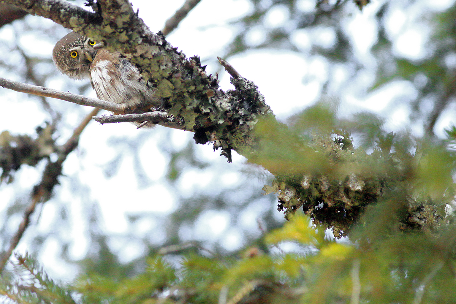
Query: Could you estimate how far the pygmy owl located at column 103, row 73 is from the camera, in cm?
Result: about 63.5 centimetres
